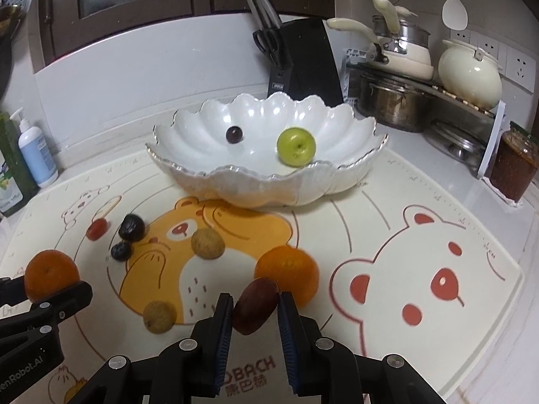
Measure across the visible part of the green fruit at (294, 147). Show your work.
Real size ≈ 4.8 cm
Opposite edges: (276, 147), (316, 147)
Size in the image = 316 - 276 = 40 px
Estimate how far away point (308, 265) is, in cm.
15.2
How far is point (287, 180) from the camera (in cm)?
17.4
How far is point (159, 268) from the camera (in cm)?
19.8
